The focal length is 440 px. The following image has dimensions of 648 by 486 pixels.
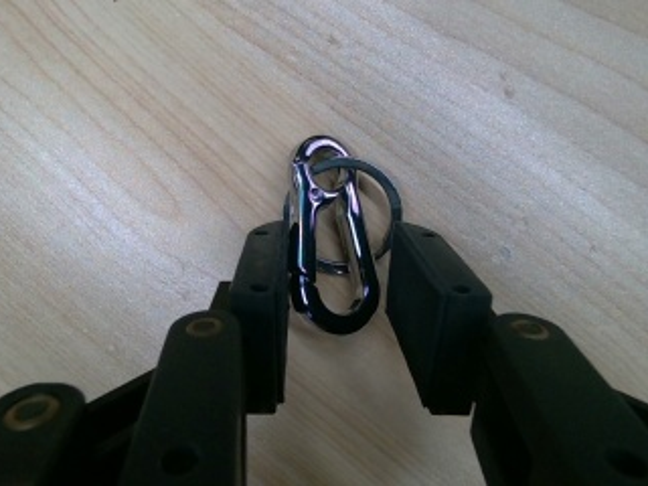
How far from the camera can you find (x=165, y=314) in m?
0.12

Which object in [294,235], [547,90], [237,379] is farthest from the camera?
[547,90]

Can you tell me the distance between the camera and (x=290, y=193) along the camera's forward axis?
0.11 m

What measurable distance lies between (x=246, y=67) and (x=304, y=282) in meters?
0.06

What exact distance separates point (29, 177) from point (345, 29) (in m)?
0.09

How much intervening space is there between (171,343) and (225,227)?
0.183 feet

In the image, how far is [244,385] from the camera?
0.06 meters

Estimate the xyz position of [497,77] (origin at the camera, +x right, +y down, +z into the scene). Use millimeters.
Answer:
(45, -43, 115)

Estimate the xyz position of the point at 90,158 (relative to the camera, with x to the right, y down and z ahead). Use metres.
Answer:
(-0.063, -0.023, 0.116)

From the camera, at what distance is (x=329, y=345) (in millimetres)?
118

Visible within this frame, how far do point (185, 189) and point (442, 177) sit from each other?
68mm

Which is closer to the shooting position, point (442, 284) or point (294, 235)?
point (442, 284)

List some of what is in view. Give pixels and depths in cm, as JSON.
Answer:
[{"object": "shiny dark-chrome carabiner", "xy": [327, 244], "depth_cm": 10.2}]

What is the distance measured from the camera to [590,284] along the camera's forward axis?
0.12m

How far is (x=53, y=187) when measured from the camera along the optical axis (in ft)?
0.38

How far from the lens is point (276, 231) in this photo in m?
0.09

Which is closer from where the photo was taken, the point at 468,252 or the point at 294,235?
the point at 294,235

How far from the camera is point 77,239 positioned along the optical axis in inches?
4.58
